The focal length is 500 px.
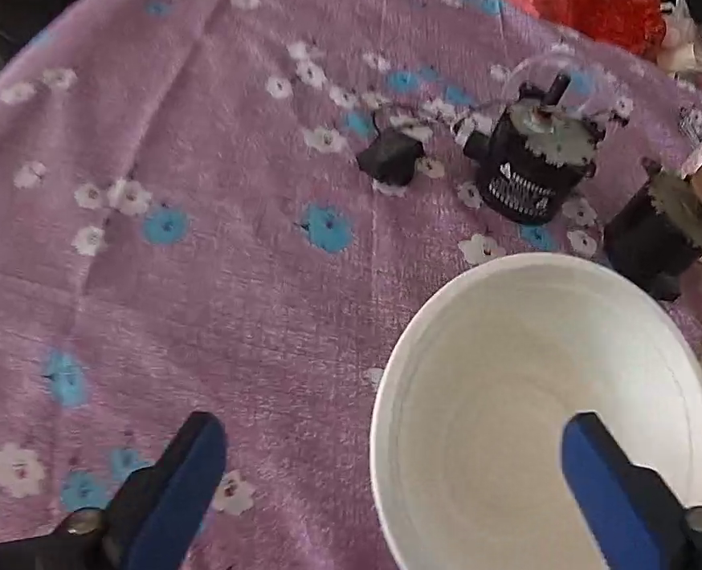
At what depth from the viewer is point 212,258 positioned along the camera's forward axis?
0.763 ft

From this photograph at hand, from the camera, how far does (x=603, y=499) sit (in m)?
0.08

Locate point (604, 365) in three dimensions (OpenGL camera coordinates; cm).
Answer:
(11.1, -3.6, -19.5)

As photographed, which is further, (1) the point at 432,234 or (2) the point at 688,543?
(1) the point at 432,234

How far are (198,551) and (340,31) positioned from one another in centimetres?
35.5

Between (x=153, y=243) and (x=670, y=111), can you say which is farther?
(x=670, y=111)

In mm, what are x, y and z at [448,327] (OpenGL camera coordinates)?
(34, -15, -170)

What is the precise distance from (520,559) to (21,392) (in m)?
0.22

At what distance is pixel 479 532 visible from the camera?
0.566 ft

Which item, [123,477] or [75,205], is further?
[75,205]

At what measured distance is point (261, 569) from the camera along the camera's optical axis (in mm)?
166

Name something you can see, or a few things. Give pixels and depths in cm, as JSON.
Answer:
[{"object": "white bowl", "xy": [544, 449], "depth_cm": 19.7}, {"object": "purple flowered tablecloth", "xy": [75, 264], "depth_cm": 21.6}]

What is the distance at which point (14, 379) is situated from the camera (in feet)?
0.59

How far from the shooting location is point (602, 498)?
8.2cm

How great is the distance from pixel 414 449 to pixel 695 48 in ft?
3.83

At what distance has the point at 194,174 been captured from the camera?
0.841ft

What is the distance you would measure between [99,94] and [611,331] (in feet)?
1.06

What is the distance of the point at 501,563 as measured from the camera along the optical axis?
0.523 ft
